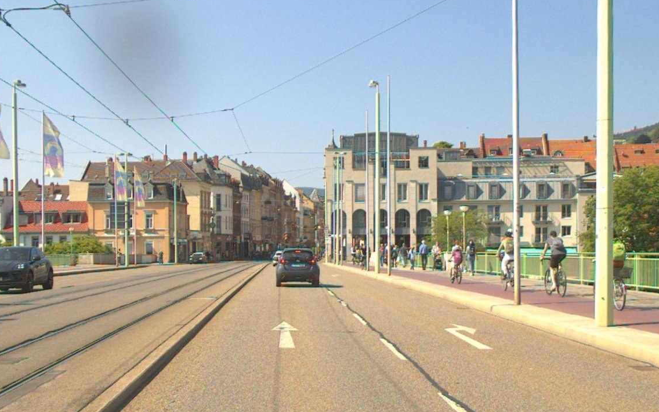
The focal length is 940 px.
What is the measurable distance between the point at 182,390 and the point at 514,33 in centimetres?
1509

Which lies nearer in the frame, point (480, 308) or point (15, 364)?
point (15, 364)

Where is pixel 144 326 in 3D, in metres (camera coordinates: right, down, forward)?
(-3.33, 2.06, 16.67)

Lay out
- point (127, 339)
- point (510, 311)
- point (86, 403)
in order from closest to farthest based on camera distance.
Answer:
1. point (86, 403)
2. point (127, 339)
3. point (510, 311)

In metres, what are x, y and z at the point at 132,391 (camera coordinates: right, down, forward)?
(-2.00, 1.79, 9.42)

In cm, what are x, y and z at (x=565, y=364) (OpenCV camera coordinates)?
(314, 201, 1250)

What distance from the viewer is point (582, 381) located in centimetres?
1083

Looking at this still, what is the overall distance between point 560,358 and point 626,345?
1302 mm

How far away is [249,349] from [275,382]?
3.22 meters

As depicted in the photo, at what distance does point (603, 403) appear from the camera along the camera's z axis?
9281 millimetres

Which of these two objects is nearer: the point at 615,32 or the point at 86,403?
the point at 86,403

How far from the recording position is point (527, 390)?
10.0 metres

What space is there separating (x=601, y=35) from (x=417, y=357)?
681 cm

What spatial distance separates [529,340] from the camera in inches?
615

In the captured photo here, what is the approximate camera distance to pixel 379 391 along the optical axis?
9858mm

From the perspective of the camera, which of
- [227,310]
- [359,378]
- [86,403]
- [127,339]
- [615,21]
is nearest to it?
[86,403]

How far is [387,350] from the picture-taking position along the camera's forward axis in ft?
45.2

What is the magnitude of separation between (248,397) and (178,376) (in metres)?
1.76

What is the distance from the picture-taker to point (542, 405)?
9.22m

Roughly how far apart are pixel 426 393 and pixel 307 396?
133 cm

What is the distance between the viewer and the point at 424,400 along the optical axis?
936 centimetres

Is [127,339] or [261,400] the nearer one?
[261,400]

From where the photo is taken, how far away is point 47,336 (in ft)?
49.6
